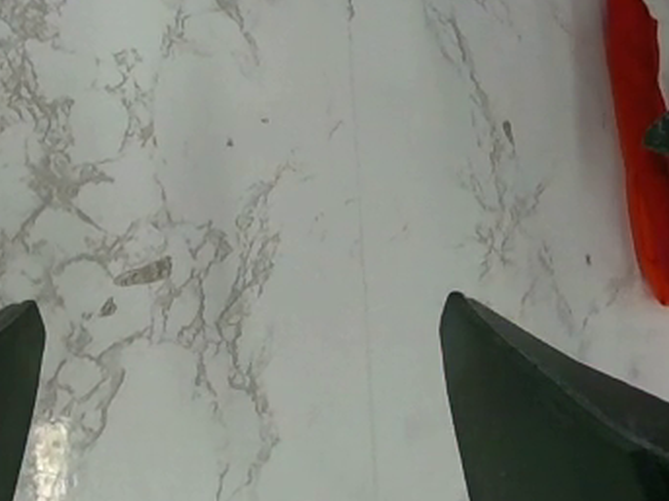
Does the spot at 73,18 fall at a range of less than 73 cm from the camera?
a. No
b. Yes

b

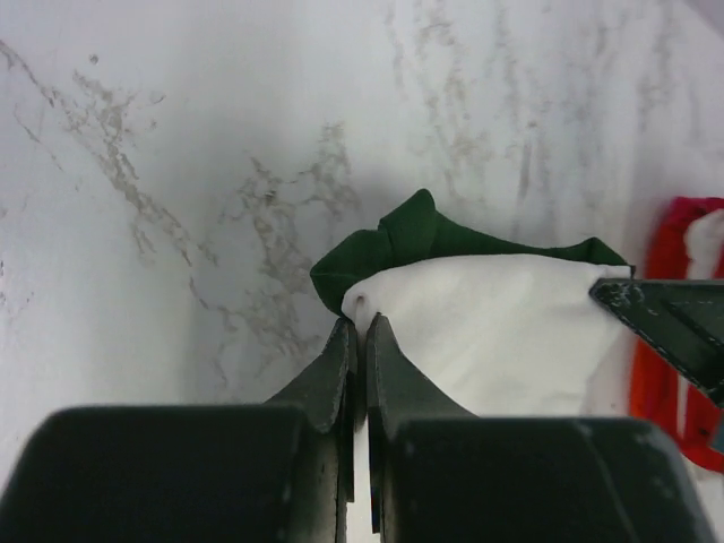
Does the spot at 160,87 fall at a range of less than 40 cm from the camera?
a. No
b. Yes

b

